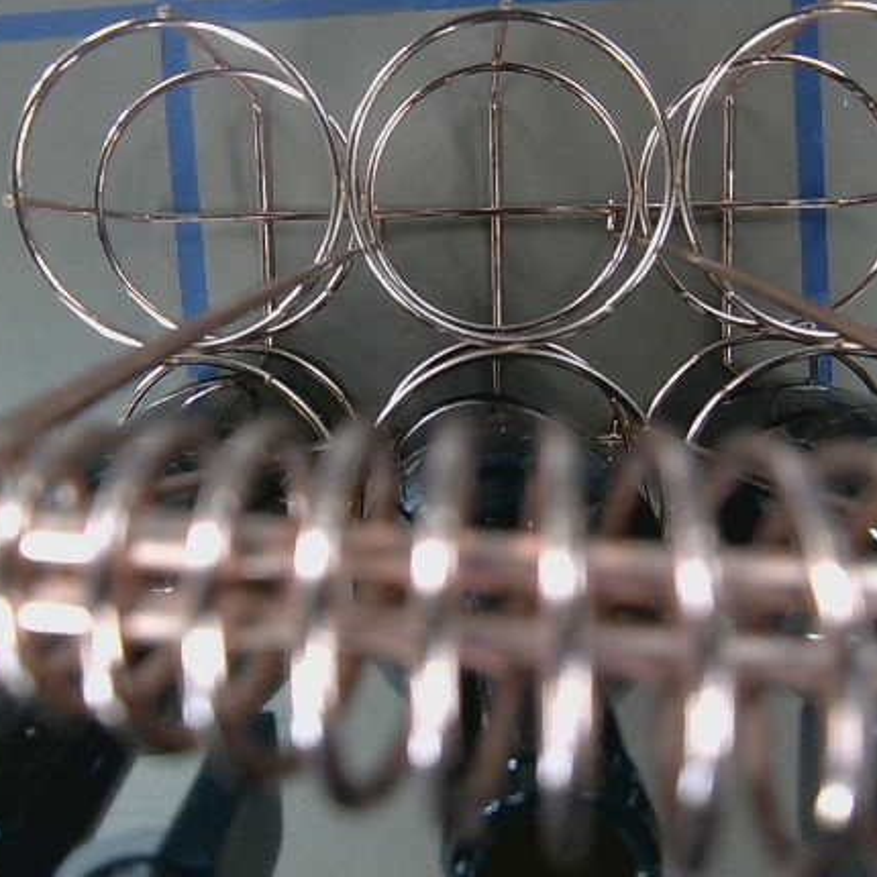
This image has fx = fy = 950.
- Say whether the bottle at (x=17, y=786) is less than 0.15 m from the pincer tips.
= yes
